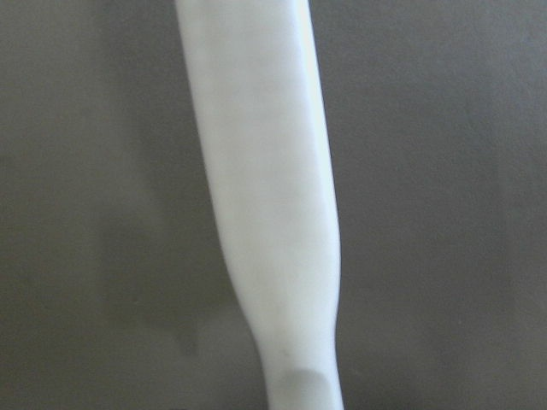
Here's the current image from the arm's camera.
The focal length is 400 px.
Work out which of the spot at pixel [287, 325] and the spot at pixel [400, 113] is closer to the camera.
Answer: spot at pixel [287, 325]
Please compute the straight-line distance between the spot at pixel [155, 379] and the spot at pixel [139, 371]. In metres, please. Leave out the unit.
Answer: 0.009
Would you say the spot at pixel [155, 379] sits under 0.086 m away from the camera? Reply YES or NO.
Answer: NO.
